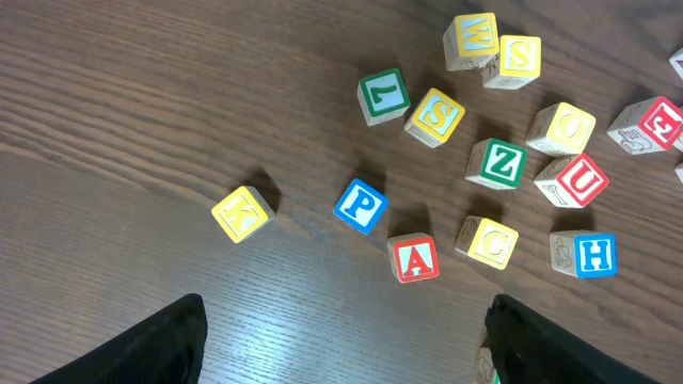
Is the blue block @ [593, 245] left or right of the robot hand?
I'd say right.
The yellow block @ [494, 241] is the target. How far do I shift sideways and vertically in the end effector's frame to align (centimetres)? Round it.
The gripper should go 11 centimetres to the right and 7 centimetres down.
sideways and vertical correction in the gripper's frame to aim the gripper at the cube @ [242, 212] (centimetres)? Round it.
The alignment correction needed for the cube @ [242, 212] in the gripper's frame is 7 centimetres to the left and 5 centimetres down.
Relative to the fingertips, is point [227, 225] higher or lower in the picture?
In the picture, point [227, 225] appears higher than the fingertips.
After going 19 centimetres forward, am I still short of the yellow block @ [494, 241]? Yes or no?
No
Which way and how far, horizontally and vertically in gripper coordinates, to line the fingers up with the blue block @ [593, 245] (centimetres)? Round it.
The sideways and vertical offset from the gripper's axis to the blue block @ [593, 245] is 18 centimetres to the right and 7 centimetres down.
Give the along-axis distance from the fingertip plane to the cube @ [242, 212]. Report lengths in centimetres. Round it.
The cube @ [242, 212] is 14 centimetres ahead.
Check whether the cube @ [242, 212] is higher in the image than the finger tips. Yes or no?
Yes.
